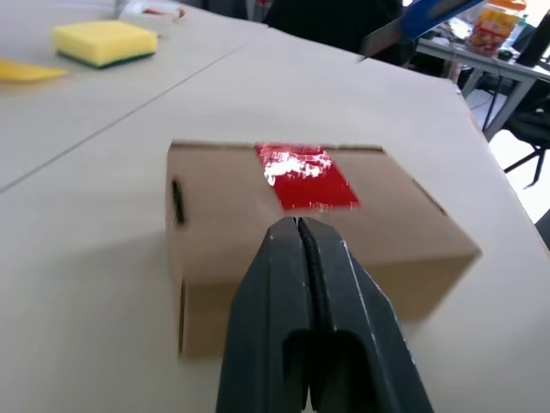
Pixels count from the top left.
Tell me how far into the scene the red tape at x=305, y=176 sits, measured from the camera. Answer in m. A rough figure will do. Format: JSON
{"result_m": 0.18}
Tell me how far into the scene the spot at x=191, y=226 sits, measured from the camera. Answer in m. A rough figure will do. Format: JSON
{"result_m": 0.14}
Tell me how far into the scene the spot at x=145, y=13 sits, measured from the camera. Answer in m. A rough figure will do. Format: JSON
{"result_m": 0.60}
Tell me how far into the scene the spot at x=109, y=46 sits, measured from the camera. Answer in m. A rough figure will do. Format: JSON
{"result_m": 0.39}
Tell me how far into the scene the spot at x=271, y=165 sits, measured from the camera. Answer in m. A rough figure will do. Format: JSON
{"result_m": 0.18}
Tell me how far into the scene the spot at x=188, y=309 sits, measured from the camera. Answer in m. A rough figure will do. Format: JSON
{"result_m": 0.12}
